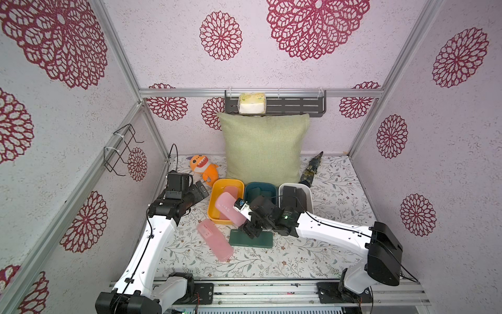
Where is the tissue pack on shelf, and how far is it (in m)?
(249, 103), 0.921 m
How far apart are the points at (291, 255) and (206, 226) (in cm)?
41.0
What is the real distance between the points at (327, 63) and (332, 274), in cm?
91.1
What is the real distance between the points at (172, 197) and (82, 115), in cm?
42.7
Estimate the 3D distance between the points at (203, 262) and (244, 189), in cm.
38.4
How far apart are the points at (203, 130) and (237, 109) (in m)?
0.319
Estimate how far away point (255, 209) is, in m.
0.603
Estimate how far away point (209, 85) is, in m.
0.940
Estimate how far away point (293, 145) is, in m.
0.898
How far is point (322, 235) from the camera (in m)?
0.513
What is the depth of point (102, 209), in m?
0.742
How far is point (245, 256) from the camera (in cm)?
84.9
